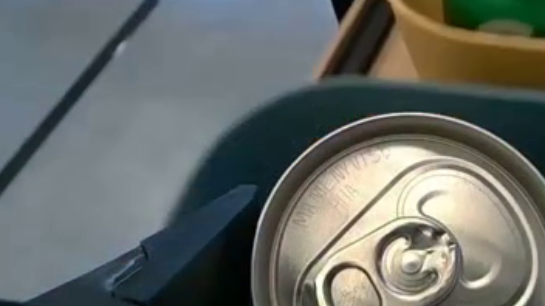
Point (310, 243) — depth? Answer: 0.090 meters
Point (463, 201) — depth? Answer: 0.083 meters
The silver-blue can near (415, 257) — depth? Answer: 0.077 meters
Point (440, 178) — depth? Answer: 0.087 meters
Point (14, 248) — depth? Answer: 1.500 meters
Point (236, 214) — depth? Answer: 0.093 meters
